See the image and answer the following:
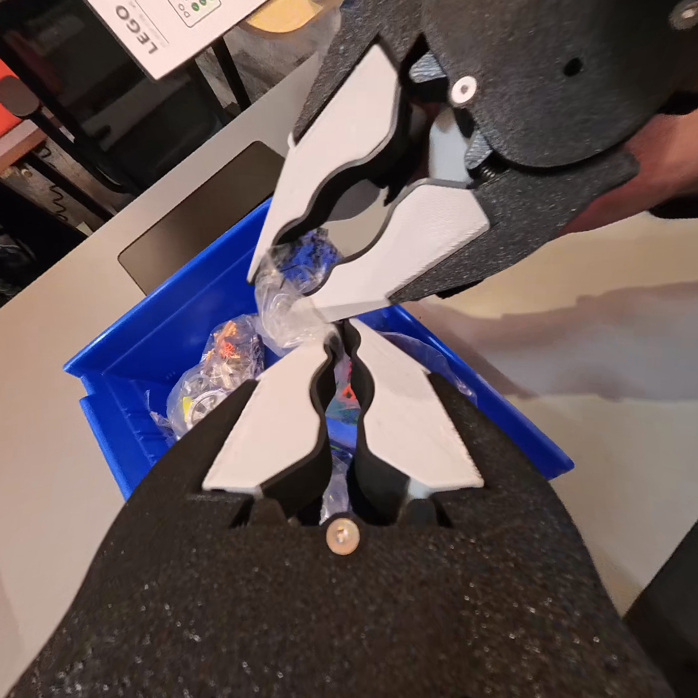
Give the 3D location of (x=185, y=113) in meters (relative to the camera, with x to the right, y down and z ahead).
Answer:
(-0.603, -0.868, 1.081)

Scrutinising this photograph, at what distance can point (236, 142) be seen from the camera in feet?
1.394

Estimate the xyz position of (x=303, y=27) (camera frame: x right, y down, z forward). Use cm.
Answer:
(-3.5, -24.8, 22.6)

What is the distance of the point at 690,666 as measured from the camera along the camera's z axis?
0.603 feet

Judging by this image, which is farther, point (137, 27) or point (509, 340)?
point (509, 340)

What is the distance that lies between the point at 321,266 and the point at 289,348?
4.5 cm

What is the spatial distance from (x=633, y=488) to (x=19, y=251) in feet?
7.987

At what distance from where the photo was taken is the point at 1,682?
0.256m

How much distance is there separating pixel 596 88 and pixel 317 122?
0.266 ft

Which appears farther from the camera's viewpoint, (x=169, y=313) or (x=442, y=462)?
(x=169, y=313)

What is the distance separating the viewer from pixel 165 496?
0.061 m

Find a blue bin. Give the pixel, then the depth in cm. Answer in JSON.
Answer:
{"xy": [158, 328], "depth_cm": 25.2}

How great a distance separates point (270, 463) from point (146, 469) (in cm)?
19.8

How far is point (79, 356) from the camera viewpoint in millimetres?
224

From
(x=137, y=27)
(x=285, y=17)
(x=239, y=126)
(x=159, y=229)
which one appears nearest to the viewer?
(x=137, y=27)

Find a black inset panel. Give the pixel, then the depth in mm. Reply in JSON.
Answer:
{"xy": [196, 204], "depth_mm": 399}

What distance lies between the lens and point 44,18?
68.2 cm

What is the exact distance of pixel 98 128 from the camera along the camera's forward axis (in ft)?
3.073

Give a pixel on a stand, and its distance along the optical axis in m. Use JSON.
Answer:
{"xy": [170, 34], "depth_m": 0.194}

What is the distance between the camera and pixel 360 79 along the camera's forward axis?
3.77 inches
